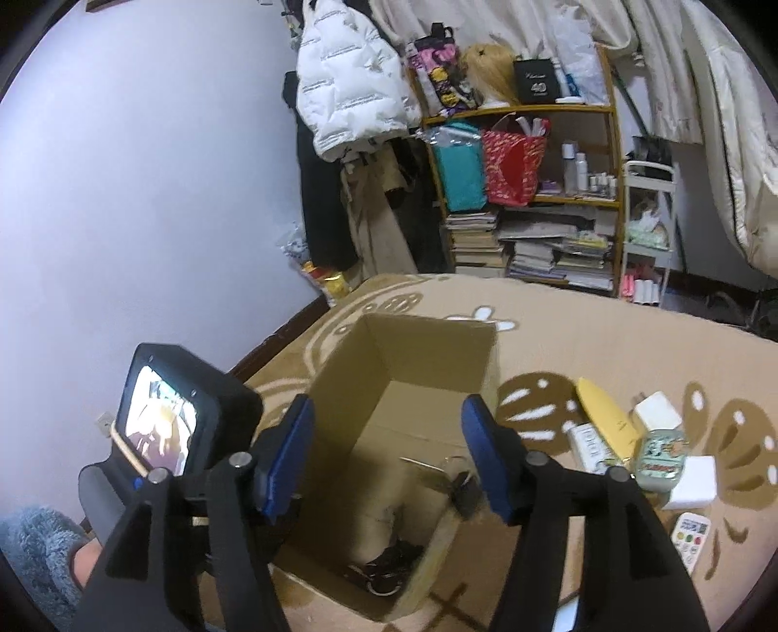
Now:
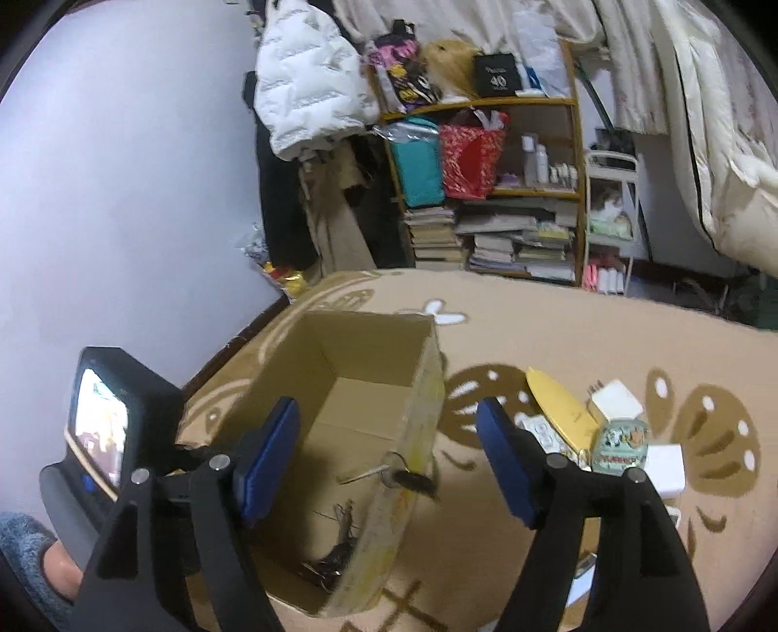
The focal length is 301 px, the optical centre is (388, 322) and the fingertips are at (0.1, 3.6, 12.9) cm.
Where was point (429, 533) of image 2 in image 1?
[478, 536]
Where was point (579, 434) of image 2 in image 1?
[624, 443]
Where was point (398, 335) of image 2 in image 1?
[460, 341]
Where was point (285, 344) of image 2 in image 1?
[343, 345]
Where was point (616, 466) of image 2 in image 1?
[657, 474]
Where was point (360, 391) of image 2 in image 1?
[415, 395]
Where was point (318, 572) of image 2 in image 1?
[365, 574]
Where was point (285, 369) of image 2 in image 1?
[342, 370]
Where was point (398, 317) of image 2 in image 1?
[461, 322]
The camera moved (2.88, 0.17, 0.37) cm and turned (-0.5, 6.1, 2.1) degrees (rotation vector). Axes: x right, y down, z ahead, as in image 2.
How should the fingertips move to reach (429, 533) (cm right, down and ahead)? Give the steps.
Same point in image 1: (478, 536)
Lens distortion: too large to triangulate
Depth by eye ~ 21.5 cm
Right of the camera ~ 3.6 cm
Down from the camera ~ 18.5 cm
Offset = (right, down, depth) - fingertips = (3.6, 18.5, 21.5) - (0.1, 3.6, 12.9) = (3.5, 14.9, 8.6) cm
Would the fingertips close on that exact spot? no
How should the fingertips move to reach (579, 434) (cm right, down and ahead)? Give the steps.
Same point in image 1: (624, 443)
Lens distortion: too large to triangulate
Depth by eye ~ 22.8 cm
Right of the camera ~ 18.1 cm
Down from the camera ~ 10.6 cm
Offset = (right, down, depth) - fingertips = (18.1, 10.6, 22.8) - (0.1, 3.6, 12.9) = (18.0, 7.0, 9.9) cm
Would the fingertips close on that exact spot? no
